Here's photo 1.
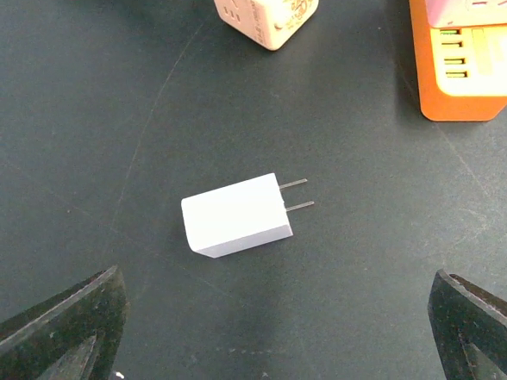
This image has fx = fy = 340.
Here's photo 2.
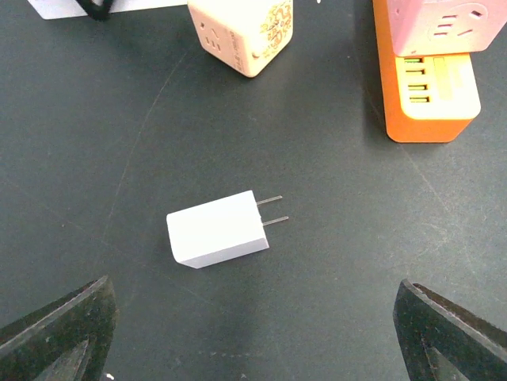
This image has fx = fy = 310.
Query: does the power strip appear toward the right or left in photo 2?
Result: right
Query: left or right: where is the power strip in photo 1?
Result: right
